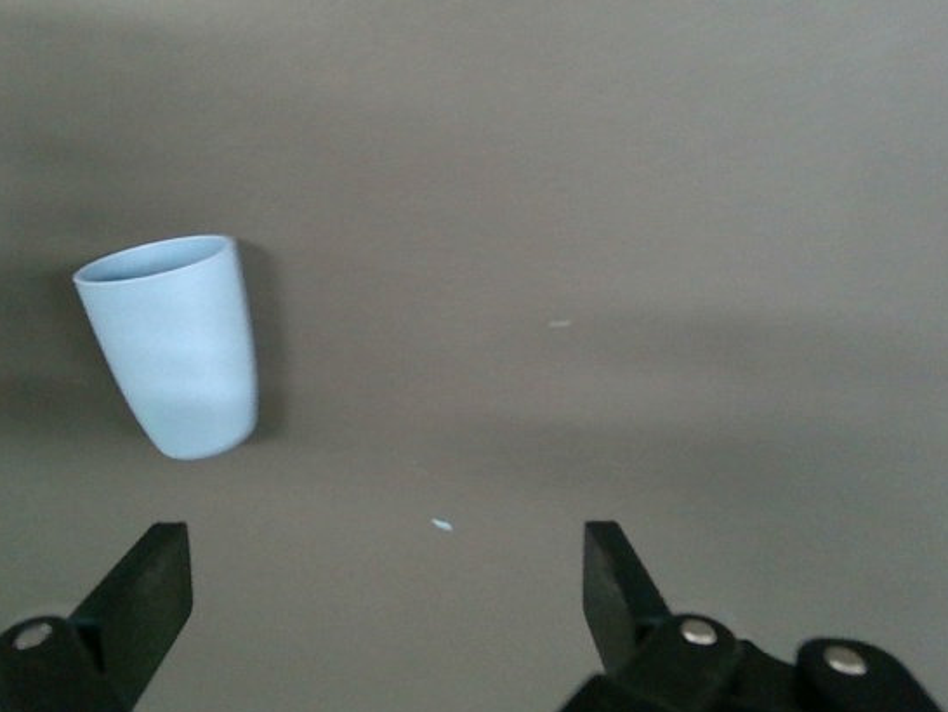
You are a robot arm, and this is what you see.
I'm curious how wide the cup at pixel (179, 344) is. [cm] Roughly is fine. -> 8 cm
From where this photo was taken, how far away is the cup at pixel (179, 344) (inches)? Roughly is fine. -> 13 in
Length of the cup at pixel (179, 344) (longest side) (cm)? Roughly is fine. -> 12 cm
